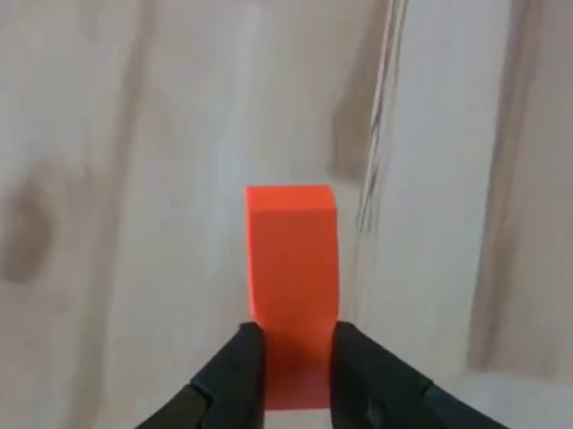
How wide is the orange-red eraser, so I know how far to open the claw? Answer: About 1.8 cm.
What would the orange-red eraser measure tip to tip? Answer: About 4.6 cm.
What is the distance between the camera and the orange-red eraser? Answer: About 9.4 cm.
